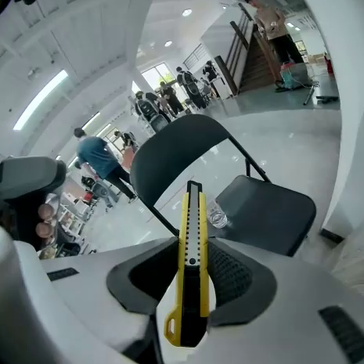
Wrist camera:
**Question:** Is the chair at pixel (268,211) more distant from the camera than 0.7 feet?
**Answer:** Yes

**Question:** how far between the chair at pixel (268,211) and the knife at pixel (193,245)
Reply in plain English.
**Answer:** It's about 1.3 feet.

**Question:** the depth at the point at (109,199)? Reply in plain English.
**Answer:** Maybe 9.8 feet.

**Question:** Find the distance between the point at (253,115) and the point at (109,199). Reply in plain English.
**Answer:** Best guess: 12.1 feet.

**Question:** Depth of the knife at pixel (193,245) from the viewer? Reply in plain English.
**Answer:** Its depth is about 0.3 feet.

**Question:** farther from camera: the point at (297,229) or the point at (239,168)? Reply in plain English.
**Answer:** The point at (239,168), by depth.

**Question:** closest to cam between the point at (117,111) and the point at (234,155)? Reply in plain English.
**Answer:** The point at (234,155) is nearer.

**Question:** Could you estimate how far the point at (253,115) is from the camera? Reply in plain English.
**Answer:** About 4.4 feet from the camera.

